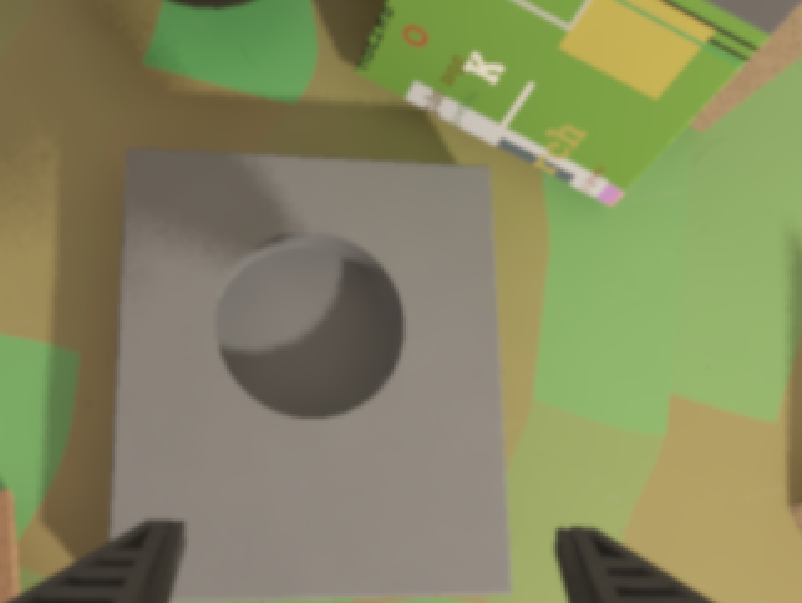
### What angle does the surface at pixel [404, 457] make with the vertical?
90 degrees

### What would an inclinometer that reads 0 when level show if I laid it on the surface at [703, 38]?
74 degrees

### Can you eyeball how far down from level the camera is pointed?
71 degrees

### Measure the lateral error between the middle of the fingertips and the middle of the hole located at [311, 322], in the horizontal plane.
4.5 cm

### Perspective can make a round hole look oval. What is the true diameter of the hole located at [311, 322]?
4.2 cm

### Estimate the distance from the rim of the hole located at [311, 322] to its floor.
1.4 cm

